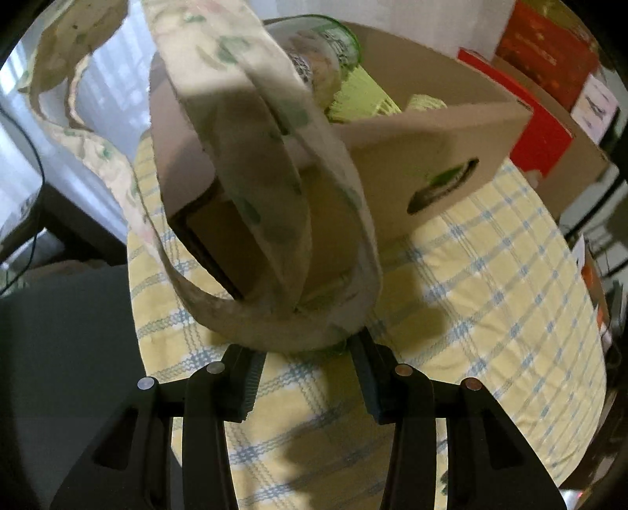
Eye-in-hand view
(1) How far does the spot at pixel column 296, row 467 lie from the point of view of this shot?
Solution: 87mm
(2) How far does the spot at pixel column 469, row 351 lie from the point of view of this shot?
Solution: 113mm
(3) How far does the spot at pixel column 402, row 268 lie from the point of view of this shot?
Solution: 136mm
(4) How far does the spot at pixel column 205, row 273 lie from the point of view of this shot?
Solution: 130mm
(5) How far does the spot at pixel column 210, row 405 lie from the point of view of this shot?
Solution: 57mm
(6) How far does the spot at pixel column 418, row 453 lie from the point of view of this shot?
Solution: 40mm
